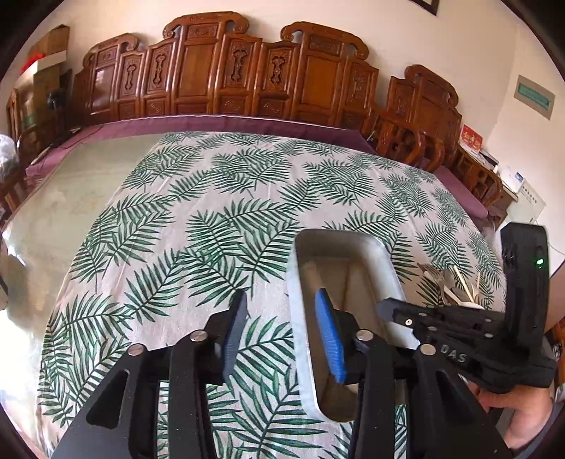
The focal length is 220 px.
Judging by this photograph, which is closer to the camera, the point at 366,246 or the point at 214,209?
the point at 366,246

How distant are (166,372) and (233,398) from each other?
138 millimetres

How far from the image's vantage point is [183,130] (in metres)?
0.81

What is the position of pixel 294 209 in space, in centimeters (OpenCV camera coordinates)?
(2.1, -5.3, 36.4)

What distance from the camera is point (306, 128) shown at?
1.00 metres

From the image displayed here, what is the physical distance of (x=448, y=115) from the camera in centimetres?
103.3

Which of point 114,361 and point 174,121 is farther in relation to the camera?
point 174,121

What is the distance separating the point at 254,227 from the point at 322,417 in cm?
26.1

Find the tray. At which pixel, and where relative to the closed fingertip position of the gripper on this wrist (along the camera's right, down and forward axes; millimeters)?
(388,261), offset (132, -9, 115)

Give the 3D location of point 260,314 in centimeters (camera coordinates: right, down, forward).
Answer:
(-2.4, 8.2, 23.1)

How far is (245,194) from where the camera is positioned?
1.215 feet

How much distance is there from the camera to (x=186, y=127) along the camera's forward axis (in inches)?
32.98

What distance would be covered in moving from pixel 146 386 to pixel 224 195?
1.104ft

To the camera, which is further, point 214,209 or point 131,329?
point 214,209

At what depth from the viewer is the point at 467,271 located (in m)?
0.34

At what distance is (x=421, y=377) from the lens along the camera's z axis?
0.06 metres

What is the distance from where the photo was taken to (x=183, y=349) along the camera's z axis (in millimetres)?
72

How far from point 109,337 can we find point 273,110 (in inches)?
48.58
